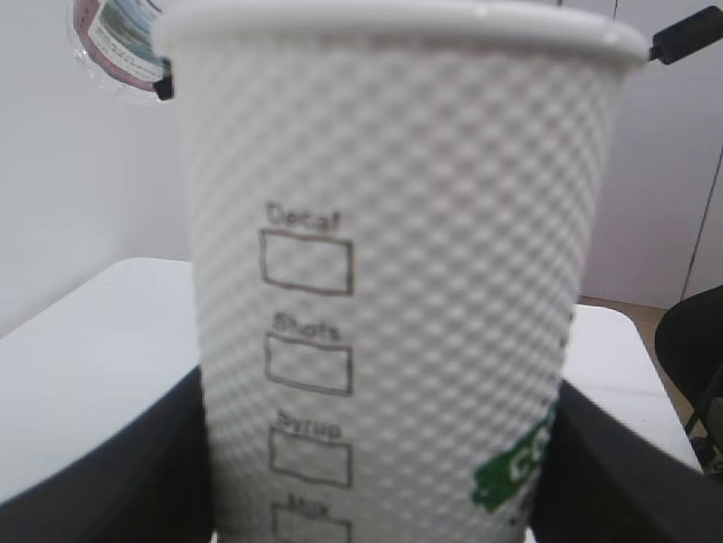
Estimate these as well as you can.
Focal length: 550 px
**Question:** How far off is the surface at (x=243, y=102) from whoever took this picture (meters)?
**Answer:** 0.066 m, roughly.

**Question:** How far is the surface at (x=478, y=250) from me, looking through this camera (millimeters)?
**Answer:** About 68 mm from the camera.

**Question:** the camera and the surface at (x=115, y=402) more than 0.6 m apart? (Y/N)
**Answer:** N

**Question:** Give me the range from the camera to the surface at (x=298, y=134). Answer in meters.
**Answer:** Depth: 0.064 m.

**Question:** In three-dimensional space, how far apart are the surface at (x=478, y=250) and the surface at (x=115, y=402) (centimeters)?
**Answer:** They're about 46.2 cm apart.

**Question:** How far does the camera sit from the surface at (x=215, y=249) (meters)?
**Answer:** That's 0.077 m.

